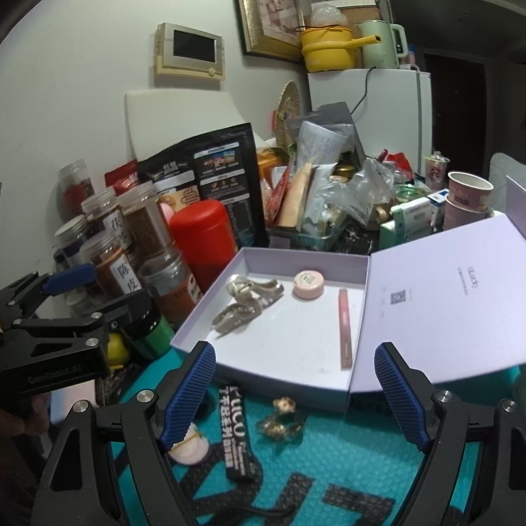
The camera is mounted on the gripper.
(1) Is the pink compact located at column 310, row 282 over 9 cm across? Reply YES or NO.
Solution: NO
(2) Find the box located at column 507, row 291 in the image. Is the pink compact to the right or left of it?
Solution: left
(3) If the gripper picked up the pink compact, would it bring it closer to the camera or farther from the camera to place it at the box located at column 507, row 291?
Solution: closer
